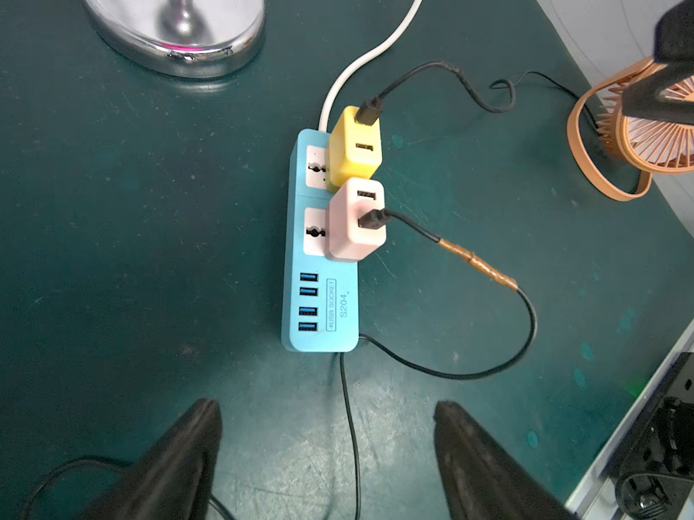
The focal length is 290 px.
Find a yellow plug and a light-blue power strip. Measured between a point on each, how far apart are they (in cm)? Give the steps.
Yellow plug: pixel (353, 152), depth ≈ 18.5 cm
Light-blue power strip: pixel (319, 327), depth ≈ 19.3 cm
Offset in the image plane ≈ 10.8 cm
Depth offset = 19.3 - 18.5 = 0.8 cm
Total distance = sqrt(offset in the image plane^2 + depth offset^2) = sqrt(10.8^2 + 0.8^2) = 10.8 cm
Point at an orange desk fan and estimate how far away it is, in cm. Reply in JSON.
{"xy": [663, 147], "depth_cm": 32.9}
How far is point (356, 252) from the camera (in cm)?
18.5
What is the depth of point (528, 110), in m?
0.365
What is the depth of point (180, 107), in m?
0.234
